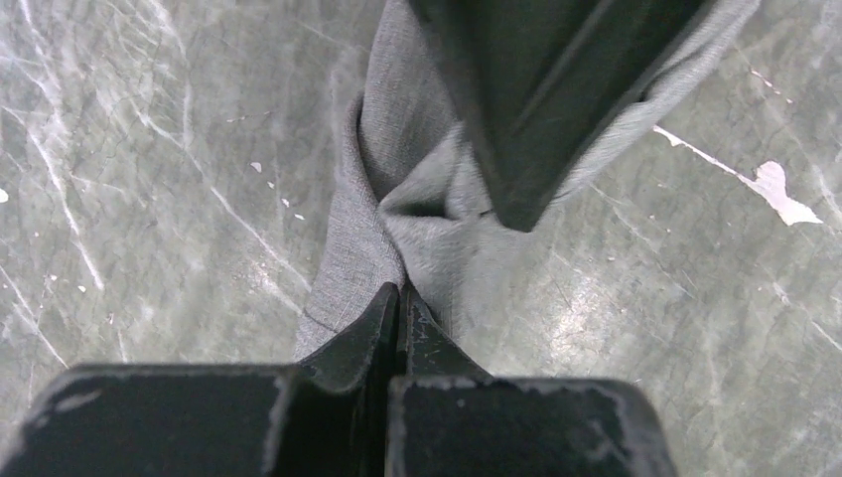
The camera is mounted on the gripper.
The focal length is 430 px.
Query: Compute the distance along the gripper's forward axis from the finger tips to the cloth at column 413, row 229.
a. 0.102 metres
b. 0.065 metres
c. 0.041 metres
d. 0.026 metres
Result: d
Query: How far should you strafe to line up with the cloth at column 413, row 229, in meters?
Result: 0.003 metres right
